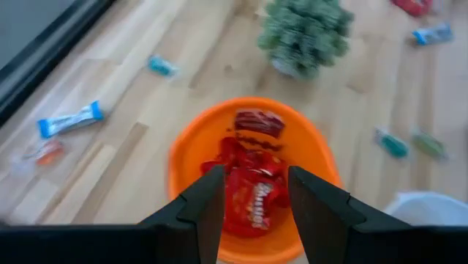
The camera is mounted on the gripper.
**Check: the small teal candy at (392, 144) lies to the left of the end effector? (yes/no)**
No

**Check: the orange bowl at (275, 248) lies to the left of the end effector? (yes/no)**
No

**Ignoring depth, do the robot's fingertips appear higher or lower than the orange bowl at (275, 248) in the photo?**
In the photo, the robot's fingertips appear higher than the orange bowl at (275, 248).

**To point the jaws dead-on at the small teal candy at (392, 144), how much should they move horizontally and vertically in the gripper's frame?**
Go 25.0 cm right and 9.4 cm down.

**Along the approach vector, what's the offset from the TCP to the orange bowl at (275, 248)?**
That'd be 7.8 cm.

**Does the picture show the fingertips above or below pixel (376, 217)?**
In the picture, the fingertips are above pixel (376, 217).

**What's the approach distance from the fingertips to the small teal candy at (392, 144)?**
Around 26.8 cm forward.

